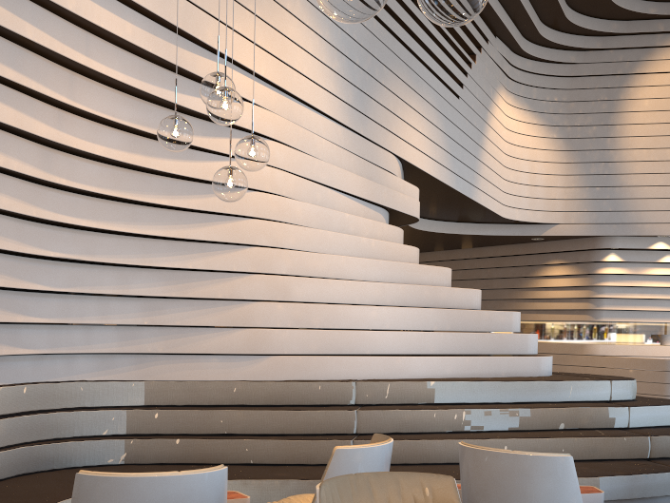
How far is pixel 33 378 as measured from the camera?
4828 mm

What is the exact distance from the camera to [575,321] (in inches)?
551

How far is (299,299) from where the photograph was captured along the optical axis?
5.76 metres

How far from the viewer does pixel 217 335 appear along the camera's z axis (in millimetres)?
5435

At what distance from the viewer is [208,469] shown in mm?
2924

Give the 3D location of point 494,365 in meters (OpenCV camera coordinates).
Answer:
(1.24, 0.88, 6.49)

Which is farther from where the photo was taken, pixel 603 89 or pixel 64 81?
pixel 603 89

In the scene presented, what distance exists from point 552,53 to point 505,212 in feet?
8.16

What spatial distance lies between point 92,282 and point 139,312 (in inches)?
16.2

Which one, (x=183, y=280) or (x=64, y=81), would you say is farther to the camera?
(x=183, y=280)

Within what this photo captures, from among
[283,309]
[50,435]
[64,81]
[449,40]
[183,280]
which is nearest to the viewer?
[64,81]

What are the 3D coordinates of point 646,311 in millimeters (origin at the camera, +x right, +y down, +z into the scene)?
(4858, 949, 13288)

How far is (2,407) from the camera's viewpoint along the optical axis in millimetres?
4522

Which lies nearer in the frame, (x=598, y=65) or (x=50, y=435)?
(x=50, y=435)

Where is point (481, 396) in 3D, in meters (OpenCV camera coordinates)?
(1.07, 1.06, 6.07)

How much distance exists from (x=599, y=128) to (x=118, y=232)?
31.3 ft

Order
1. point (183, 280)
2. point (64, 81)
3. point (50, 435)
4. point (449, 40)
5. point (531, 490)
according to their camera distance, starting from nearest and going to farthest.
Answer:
point (531, 490), point (64, 81), point (50, 435), point (183, 280), point (449, 40)

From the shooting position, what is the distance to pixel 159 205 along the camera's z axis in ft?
16.8

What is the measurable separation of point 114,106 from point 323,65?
7.56 feet

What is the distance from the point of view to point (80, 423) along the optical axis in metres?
5.02

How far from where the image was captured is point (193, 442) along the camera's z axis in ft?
17.1

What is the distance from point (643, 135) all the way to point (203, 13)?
9.36 metres

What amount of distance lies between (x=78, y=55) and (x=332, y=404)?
2.78 metres
